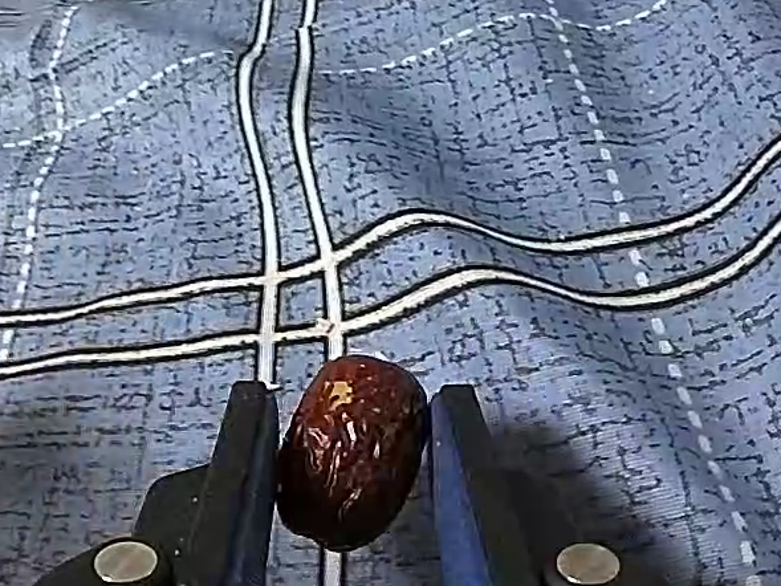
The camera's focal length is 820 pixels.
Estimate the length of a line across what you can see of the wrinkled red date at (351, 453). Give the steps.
Actual span: about 2.9 cm
Edge pixels: (317, 543), (386, 362)
Span in the image = sqrt((386 - 317)^2 + (543 - 362)^2) = 194 px
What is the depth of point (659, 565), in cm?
10.9
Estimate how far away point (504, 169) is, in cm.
18.0
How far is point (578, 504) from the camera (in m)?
0.120
